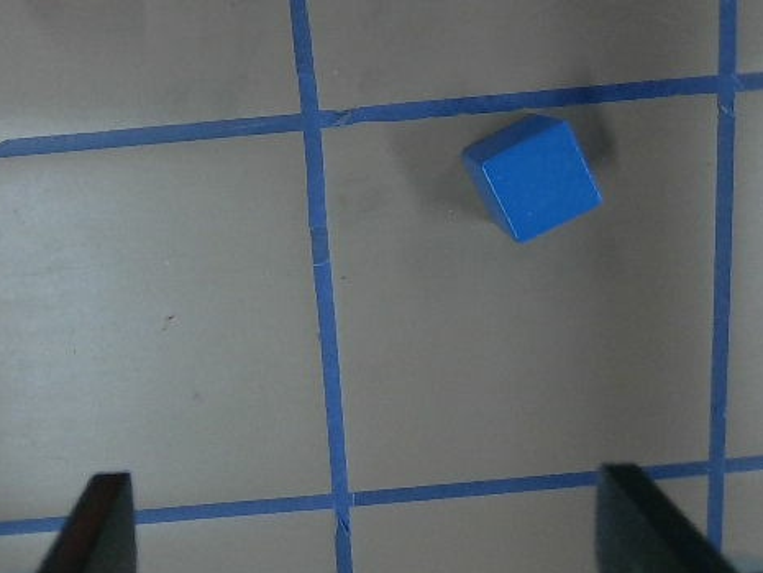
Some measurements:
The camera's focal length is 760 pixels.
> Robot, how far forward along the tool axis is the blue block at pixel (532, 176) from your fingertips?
23.6 centimetres
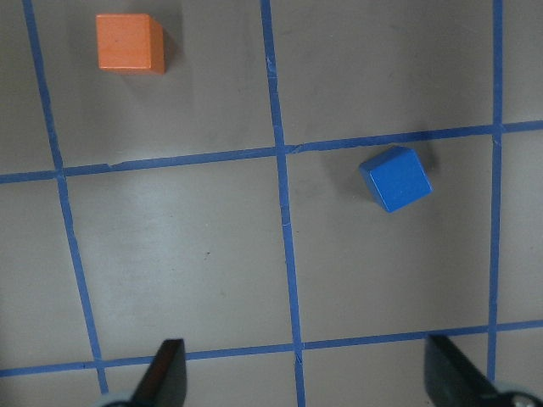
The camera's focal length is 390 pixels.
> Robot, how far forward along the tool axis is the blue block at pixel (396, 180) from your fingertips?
23.4 centimetres
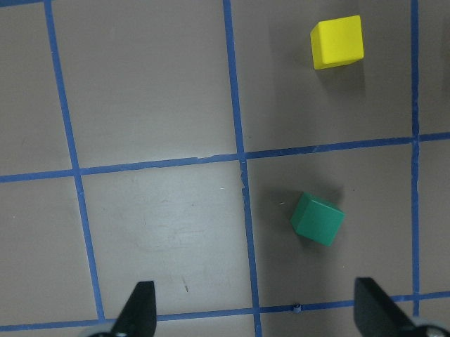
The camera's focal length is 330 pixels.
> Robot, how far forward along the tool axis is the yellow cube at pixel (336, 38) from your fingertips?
25.0 centimetres
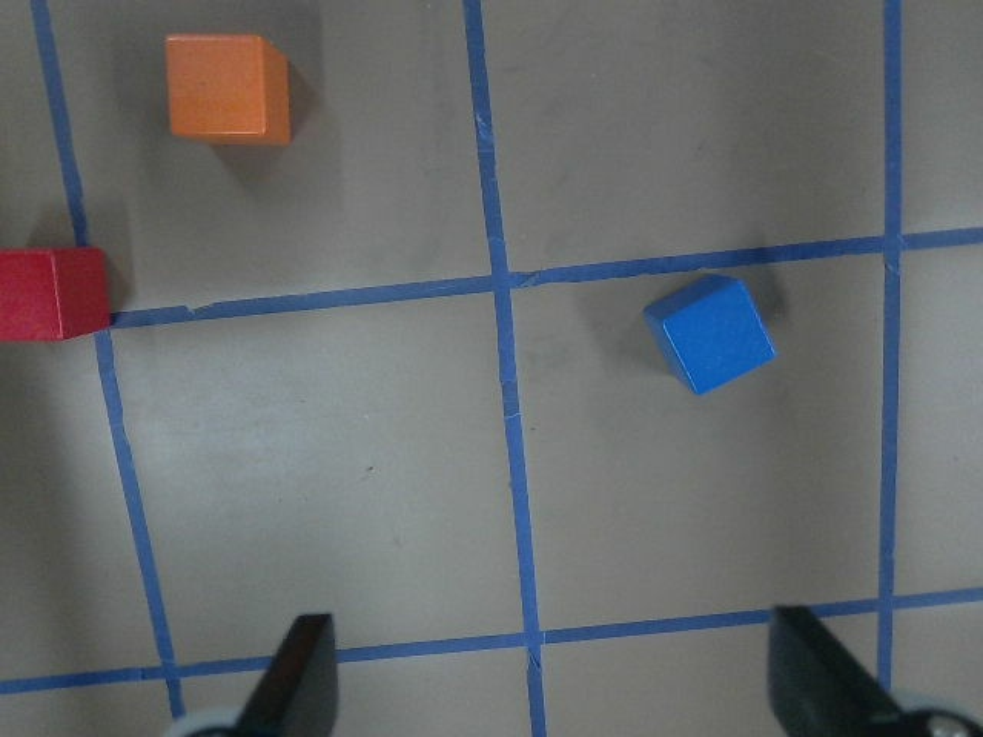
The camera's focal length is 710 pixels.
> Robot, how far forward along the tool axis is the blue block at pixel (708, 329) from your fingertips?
23.3 centimetres
